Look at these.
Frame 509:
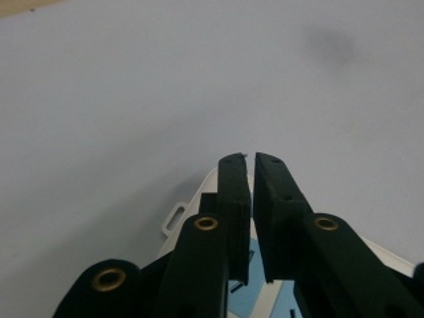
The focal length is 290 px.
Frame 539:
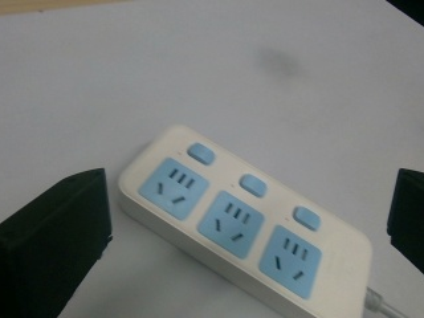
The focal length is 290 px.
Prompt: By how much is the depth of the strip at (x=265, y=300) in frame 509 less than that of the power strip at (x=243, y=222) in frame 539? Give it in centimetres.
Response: 5.1 cm

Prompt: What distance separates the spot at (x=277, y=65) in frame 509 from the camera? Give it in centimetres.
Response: 24.5 cm

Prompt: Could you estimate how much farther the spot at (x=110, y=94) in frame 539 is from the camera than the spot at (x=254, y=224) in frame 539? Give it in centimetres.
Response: 7.3 cm

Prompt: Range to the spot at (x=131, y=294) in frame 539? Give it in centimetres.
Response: 17.1 cm

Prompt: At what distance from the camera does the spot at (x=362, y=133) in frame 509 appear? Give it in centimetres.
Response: 22.2 cm

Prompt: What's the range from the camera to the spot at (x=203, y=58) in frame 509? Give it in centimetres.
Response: 23.6 cm

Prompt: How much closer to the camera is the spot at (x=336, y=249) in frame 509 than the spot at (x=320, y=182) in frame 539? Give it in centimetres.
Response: 19.0 cm

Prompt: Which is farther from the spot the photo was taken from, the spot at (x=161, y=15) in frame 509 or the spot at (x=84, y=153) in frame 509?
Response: the spot at (x=161, y=15) in frame 509

